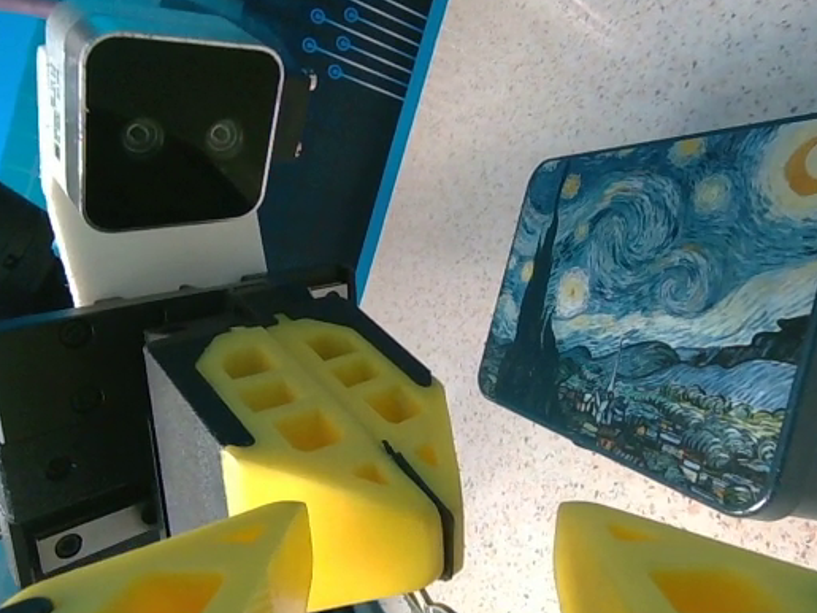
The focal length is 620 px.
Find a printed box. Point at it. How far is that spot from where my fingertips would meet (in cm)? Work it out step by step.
Where the fingertips would meet: pixel (431, 531), depth ~ 9.3 cm
Printed box: pixel (690, 326), depth ~ 21.7 cm
Forward = object depth - fingertip depth = 21.7 - 9.3 = 12.4 cm
Right of the fingertips ~ 9.2 cm
Down from the fingertips ~ -2.5 cm
Straight-line distance = sqrt(forward**2 + right**2 + down**2) = sqrt(12.4**2 + 9.2**2 + (-2.5)**2) = 15.6 cm
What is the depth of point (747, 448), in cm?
18.7
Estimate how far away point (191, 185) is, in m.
0.142
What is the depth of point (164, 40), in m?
0.121
